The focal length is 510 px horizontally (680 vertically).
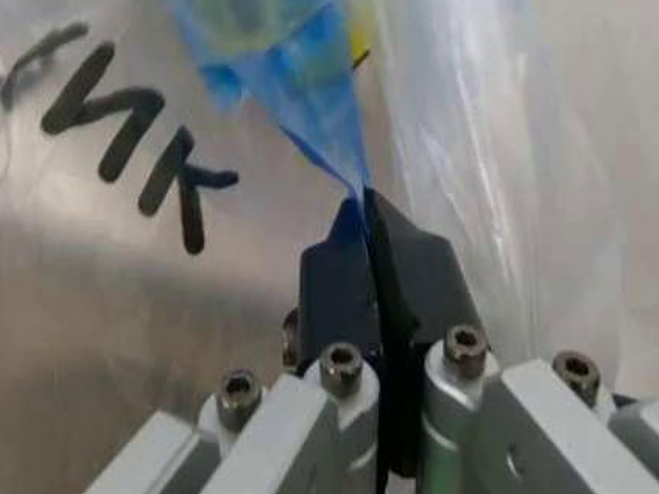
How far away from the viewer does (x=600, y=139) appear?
0.326 m

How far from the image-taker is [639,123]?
313 mm

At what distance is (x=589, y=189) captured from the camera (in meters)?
0.345

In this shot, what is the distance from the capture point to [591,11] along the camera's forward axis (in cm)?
27.8

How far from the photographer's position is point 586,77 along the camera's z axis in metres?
0.302

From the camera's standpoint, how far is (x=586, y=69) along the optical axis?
0.298 meters

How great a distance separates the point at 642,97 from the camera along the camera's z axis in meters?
0.302
